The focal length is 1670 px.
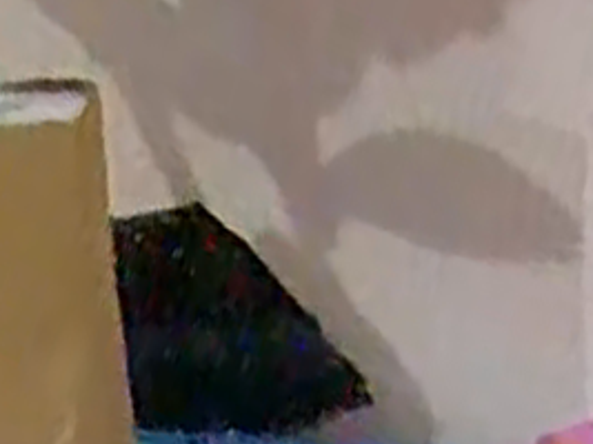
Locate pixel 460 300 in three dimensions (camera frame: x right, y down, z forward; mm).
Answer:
(51, 25, 536)

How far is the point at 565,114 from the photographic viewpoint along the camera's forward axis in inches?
19.72

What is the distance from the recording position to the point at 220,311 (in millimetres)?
538

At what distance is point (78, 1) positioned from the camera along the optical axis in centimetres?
55.4

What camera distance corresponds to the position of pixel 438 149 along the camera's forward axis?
0.522 meters

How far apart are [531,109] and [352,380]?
0.359 ft

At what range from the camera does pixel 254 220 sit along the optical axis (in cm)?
54.4

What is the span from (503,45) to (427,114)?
45 millimetres

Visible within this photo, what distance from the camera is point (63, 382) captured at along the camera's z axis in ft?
1.411

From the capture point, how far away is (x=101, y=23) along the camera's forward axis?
0.551 m

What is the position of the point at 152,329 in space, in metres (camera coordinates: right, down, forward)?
(-0.045, 0.034, 0.528)

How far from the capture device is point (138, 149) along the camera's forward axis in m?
0.562

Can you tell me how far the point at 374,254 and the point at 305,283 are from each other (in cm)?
2.9

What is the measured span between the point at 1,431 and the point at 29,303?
36 mm

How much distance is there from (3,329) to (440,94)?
15.4 cm

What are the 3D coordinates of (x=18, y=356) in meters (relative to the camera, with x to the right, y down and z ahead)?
(-0.071, 0.034, 0.424)

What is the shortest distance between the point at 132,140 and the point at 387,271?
99 millimetres

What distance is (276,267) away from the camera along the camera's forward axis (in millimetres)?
547
